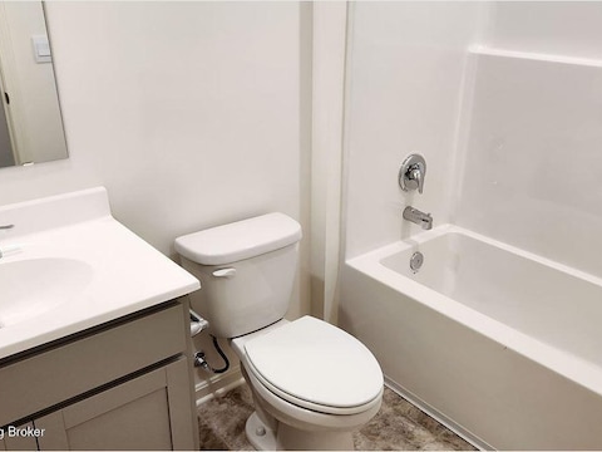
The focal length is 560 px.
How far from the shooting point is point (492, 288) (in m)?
2.34

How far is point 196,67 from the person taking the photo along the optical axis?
5.44ft

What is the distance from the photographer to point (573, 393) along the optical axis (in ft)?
4.95

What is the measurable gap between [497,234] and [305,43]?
1157 mm

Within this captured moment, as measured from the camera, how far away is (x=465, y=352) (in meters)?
1.76

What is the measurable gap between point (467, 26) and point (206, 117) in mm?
1150

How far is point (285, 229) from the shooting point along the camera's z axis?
1811 millimetres

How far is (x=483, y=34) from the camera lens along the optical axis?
223cm

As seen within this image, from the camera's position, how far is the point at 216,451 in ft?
6.17

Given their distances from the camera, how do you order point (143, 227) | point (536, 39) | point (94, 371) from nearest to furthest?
point (94, 371) → point (143, 227) → point (536, 39)

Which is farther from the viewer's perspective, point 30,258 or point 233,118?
point 233,118

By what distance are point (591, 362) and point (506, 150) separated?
88 centimetres

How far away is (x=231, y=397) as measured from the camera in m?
2.12

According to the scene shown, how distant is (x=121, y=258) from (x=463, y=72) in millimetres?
1578

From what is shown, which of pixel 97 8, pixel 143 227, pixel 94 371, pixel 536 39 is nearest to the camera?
pixel 94 371

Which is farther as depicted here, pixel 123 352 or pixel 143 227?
pixel 143 227

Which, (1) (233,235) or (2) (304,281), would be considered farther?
(2) (304,281)

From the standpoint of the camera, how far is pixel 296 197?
2.04 meters

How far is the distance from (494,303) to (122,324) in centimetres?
166

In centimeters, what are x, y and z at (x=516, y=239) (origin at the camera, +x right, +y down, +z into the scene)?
(90, 5, 228)

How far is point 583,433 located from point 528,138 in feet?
3.67

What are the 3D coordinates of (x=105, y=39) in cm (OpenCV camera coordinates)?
(-51, -49, 149)

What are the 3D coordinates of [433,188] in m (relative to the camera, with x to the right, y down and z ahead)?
(0.56, -0.16, 2.35)
